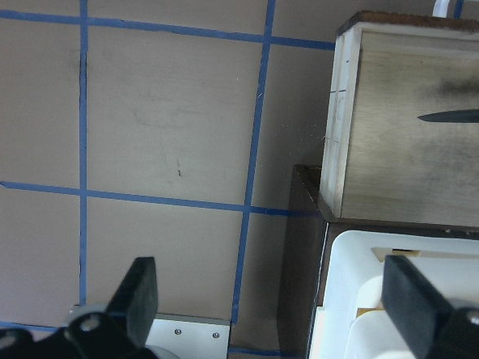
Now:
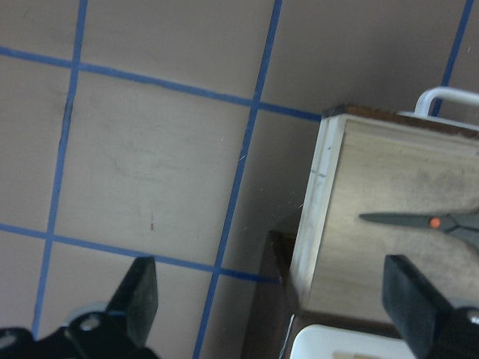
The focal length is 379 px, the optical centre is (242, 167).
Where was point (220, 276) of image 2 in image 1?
[251, 214]
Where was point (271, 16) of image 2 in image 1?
out of view
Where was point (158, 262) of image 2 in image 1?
[189, 206]
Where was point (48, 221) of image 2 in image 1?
[79, 178]
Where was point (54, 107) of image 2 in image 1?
[70, 66]
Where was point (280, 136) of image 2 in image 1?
[295, 68]
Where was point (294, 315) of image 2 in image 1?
[328, 224]
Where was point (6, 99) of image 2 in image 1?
[23, 63]
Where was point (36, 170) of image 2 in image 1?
[61, 130]
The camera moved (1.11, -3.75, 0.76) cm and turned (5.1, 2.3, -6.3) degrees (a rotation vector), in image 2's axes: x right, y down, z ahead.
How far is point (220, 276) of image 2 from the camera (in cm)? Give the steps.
Same point in image 1: (251, 214)
Lens distortion: small
Corrected for the turn = (251, 214) rotated by (-5.1, -2.3, 6.3) degrees = (229, 249)
Parallax in y = 249 − 276 = -27 px
Pixels from centre = 249 − 167 = 82 px
Depth = (focal length × move down − pixels from centre × move ahead) ÷ parallax = (379 × (-3.75) − 82 × 0.76) ÷ (-27) = (-1421.25 − 62.32) ÷ (-27) = -1483.57 ÷ (-27) = 54.9 cm
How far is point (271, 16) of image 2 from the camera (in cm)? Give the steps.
Same point in image 1: out of view, so can't triangulate
Depth by eye ≈ 48.4 cm
